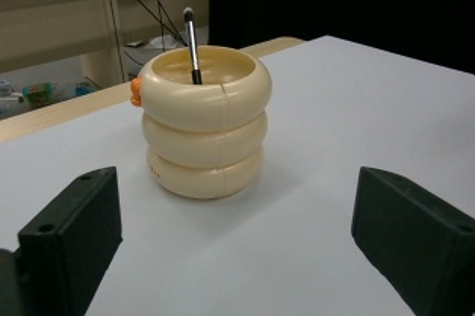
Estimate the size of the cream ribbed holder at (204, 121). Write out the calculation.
Real span ≈ 12.9 cm
Edge pixels: (201, 46), (201, 197)
Span in the image = 197 - 46 = 151 px
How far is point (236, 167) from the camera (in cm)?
25.5
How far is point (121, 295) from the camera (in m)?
0.204
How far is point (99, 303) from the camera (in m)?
0.201
